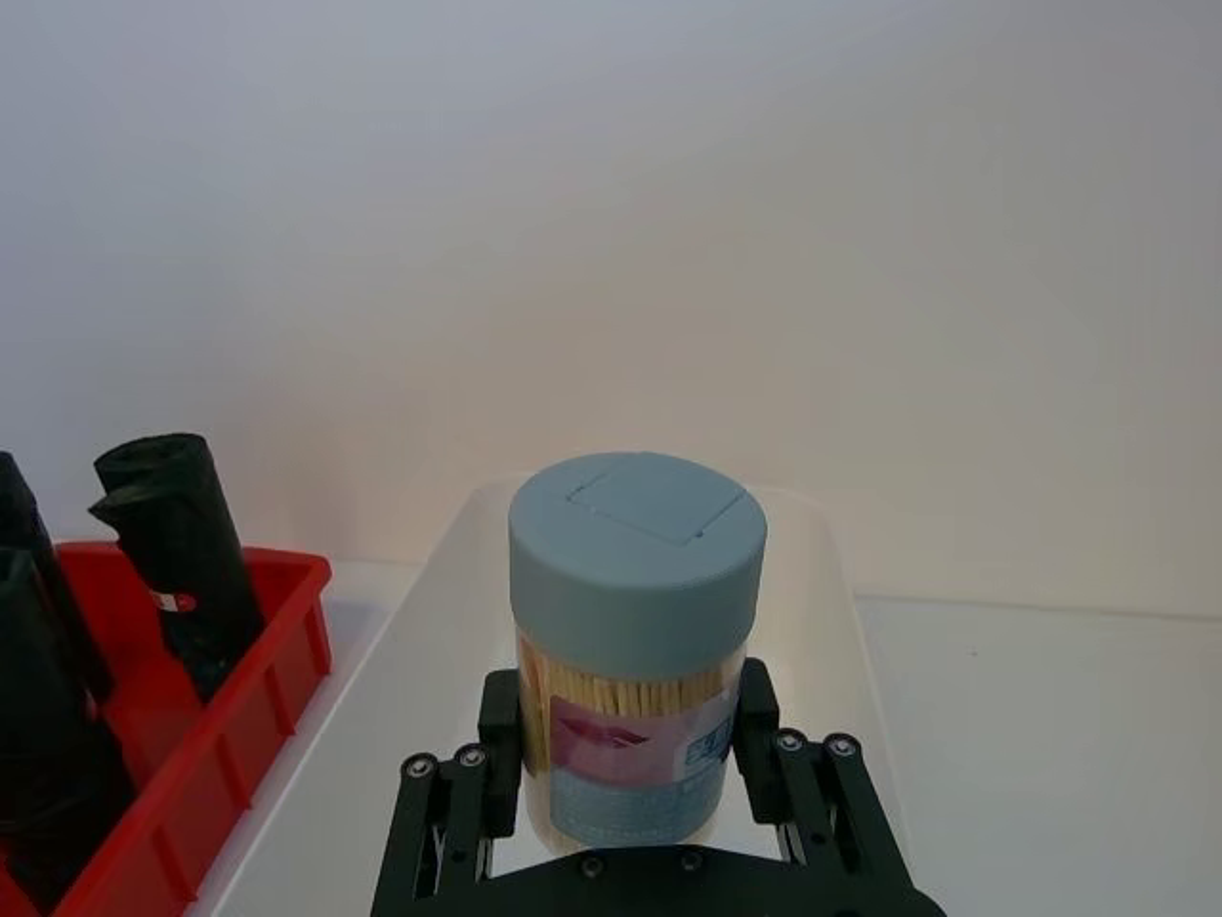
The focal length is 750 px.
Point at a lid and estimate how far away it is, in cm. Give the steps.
Location: (634, 545)
Opposite edges: (510, 566), (760, 566)
Apparent size = 760 - 510 = 250 px
Actual size ≈ 4.2 cm
Distance = focal length · actual size / apparent size = 750 · 4.2 / 250 = 12.6 cm
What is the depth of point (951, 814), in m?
0.362
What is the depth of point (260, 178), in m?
0.432
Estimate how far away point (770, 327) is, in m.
0.436
